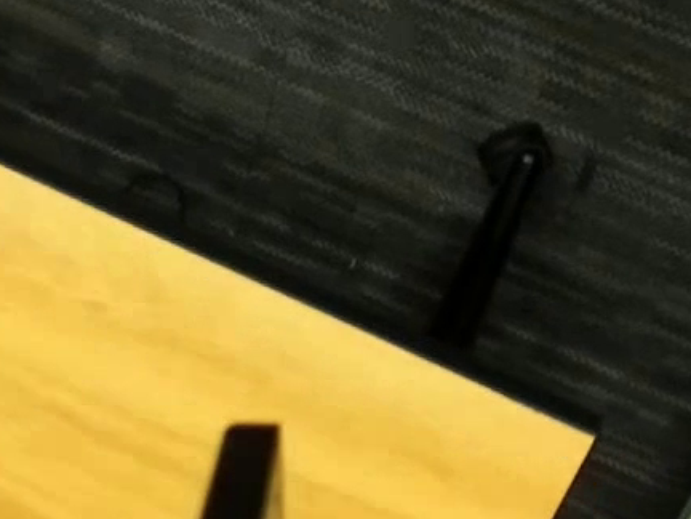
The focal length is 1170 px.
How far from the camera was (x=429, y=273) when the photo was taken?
4.667 ft

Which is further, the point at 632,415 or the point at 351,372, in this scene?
the point at 632,415

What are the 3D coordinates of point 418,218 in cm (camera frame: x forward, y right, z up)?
(140.2, 8.7, 4.8)

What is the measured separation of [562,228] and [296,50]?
0.367 metres

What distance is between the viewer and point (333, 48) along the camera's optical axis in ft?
4.454

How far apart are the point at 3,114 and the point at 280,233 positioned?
0.381 m

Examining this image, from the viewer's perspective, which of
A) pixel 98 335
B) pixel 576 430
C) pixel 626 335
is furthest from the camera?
pixel 626 335

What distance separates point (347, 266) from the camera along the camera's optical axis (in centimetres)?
145.1

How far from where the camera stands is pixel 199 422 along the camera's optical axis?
0.702 m

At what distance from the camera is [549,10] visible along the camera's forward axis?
1.276 meters

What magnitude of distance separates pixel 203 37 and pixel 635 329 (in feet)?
2.001

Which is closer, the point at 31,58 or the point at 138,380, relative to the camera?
the point at 138,380

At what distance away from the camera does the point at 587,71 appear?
1.287 meters

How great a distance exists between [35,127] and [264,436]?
1420 millimetres

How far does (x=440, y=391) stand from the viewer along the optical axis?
2.136 ft

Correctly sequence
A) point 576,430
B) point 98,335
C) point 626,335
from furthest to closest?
point 626,335 > point 98,335 > point 576,430

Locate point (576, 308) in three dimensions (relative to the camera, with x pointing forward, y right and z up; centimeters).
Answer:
(138.0, 27.4, -5.8)

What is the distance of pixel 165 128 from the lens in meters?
1.454

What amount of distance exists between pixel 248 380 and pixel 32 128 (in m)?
0.919

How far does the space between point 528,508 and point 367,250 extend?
0.793 m

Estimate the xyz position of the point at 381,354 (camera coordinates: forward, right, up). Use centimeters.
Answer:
(65.3, 2.0, -5.4)

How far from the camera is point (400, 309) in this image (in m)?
1.451

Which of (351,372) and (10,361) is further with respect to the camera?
(10,361)
